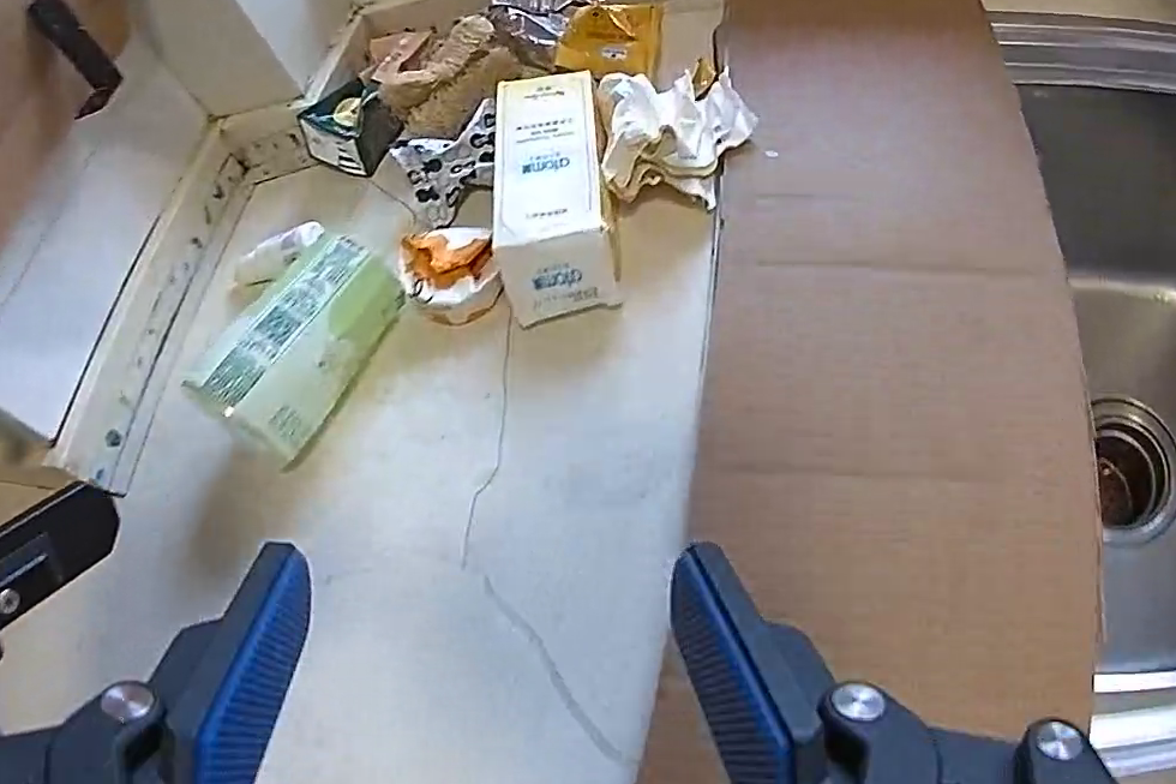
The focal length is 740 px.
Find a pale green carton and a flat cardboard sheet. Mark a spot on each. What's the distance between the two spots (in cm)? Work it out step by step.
Pale green carton: pixel (297, 355), depth ~ 32.2 cm
Flat cardboard sheet: pixel (885, 283), depth ~ 27.6 cm
Offset across the image ~ 25.4 cm
Depth offset = 32.2 - 27.6 = 4.6 cm
Straight-line distance = sqrt(offset across the image**2 + depth offset**2) = sqrt(25.4**2 + 4.6**2) = 25.8 cm
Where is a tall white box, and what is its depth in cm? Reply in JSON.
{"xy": [555, 193], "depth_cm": 32.6}
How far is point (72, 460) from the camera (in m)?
0.377
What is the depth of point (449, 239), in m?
0.362
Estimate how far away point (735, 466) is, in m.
0.265
